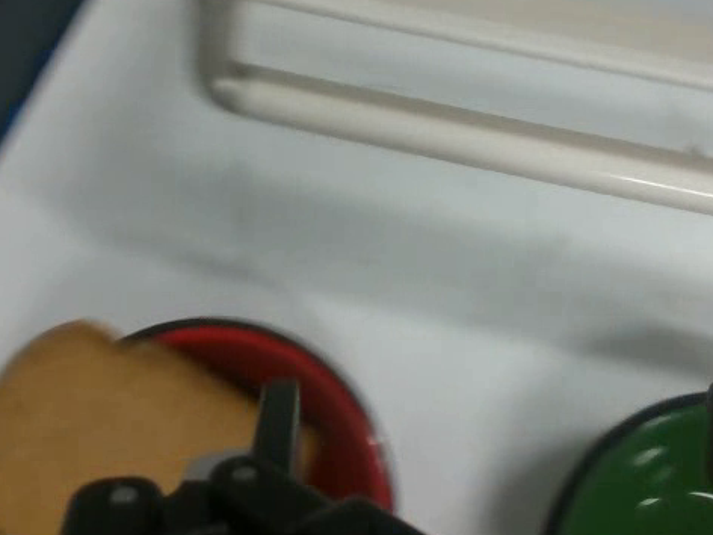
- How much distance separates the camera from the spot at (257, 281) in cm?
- 45.6 centimetres
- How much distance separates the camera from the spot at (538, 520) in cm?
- 42.7 centimetres
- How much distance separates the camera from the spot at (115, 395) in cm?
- 35.4 centimetres
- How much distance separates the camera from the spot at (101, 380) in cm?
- 35.6 centimetres
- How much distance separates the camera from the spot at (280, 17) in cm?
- 48.7 centimetres
